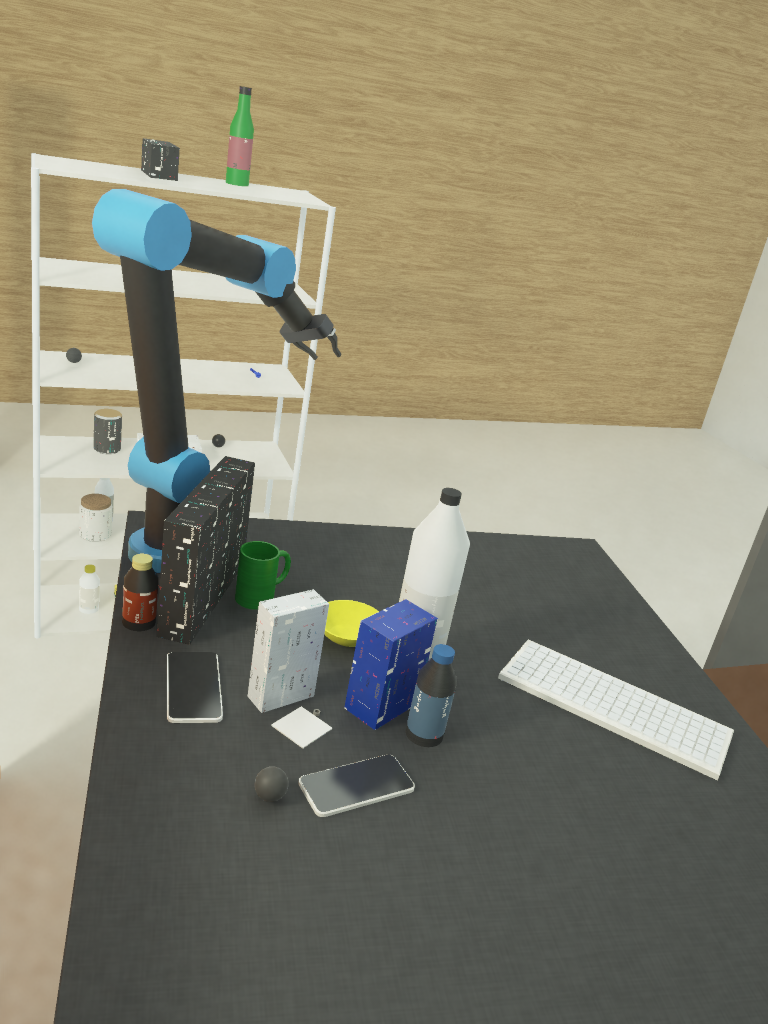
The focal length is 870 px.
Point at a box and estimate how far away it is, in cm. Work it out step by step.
Position in the image: (389, 662)
Opposite edges: (374, 728), (403, 600)
Apparent size = √((403 - 374)² + (728 - 600)²) = 131 px
Actual size ≈ 18.8 cm
Depth = focal length × actual size / apparent size = 870 × 18.8 / 131 = 124.9 cm
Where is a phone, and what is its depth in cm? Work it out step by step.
Position in the image: (193, 688)
Opposite edges: (167, 687), (220, 687)
Apparent size = 220 - 167 = 53 px
Actual size ≈ 7.5 cm
Depth = focal length × actual size / apparent size = 870 × 7.5 / 53 = 123.1 cm
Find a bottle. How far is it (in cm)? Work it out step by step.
Position in the image: (437, 563)
Opposite edges: (406, 566), (461, 579)
Apparent size = √((461 - 406)² + (579 - 566)²) = 57 px
Actual size ≈ 8.5 cm
Depth = focal length × actual size / apparent size = 870 × 8.5 / 57 = 129.7 cm
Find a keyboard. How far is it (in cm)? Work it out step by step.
Position in the image: (620, 708)
Opposite edges: (514, 657), (725, 755)
Apparent size = √((725 - 514)² + (755 - 657)²) = 233 px
Actual size ≈ 35.2 cm
Depth = focal length × actual size / apparent size = 870 × 35.2 / 233 = 131.4 cm
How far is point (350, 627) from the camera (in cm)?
148.2
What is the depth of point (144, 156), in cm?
215.0
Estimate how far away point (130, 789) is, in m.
1.084
